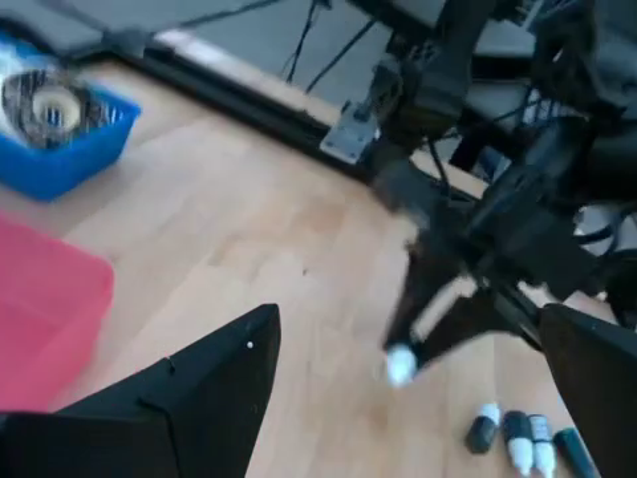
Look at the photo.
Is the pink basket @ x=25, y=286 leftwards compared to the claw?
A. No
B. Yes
B

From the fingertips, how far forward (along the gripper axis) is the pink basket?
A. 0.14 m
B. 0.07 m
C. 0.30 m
A

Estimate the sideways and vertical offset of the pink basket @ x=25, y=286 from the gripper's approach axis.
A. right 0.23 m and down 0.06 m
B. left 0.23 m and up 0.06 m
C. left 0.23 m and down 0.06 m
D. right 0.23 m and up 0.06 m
C

